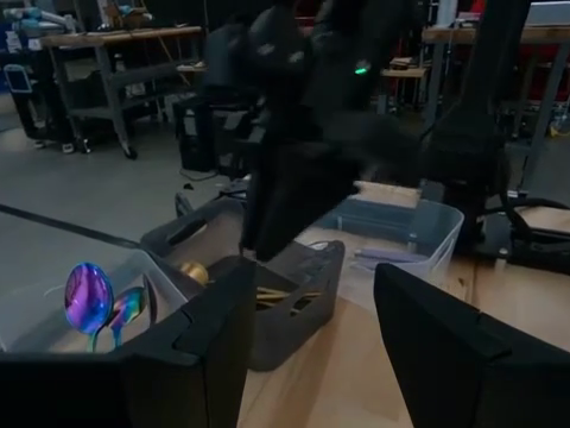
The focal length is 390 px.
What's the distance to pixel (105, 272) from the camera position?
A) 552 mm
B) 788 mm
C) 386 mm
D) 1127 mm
C
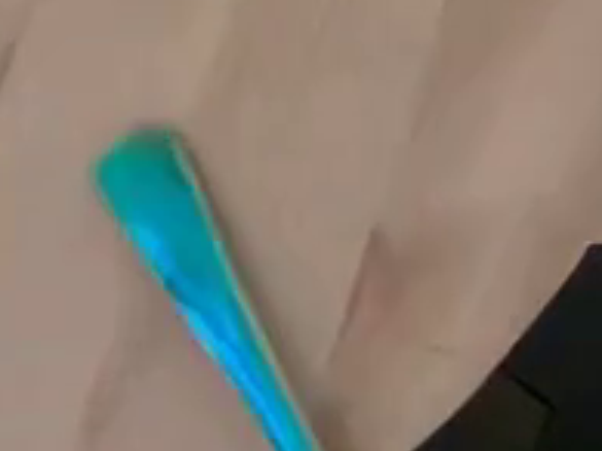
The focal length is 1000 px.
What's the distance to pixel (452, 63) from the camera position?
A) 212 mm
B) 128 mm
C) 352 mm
A
